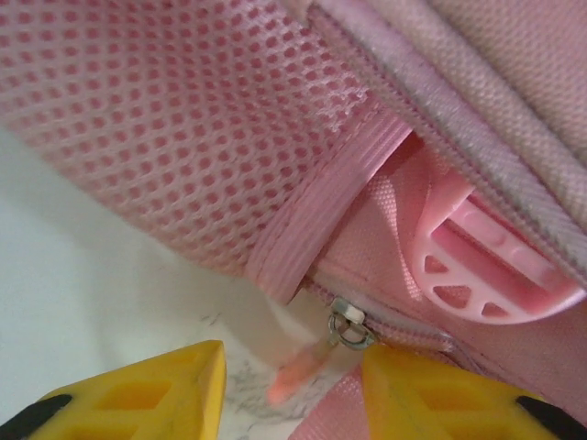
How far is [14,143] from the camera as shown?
0.365ft

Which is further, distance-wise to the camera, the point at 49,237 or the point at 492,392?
the point at 49,237

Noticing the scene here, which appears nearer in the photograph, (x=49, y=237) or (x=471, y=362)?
(x=471, y=362)

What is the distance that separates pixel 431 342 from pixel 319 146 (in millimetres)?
52

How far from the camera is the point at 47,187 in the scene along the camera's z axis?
0.109m

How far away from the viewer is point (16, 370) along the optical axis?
0.359 feet

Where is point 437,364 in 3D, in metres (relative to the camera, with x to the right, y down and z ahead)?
(0.031, 0.030, 0.077)

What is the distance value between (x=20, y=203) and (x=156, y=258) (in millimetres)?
48

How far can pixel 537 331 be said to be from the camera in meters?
0.085

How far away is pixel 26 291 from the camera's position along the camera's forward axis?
110 mm

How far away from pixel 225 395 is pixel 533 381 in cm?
7.9

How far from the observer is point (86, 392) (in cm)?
6.6

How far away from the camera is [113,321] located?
0.347 ft

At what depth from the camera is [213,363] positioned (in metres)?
0.081

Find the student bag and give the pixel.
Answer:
(183, 120)

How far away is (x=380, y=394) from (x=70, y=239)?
97mm

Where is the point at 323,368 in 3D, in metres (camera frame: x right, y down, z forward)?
(0.008, 0.040, 0.097)
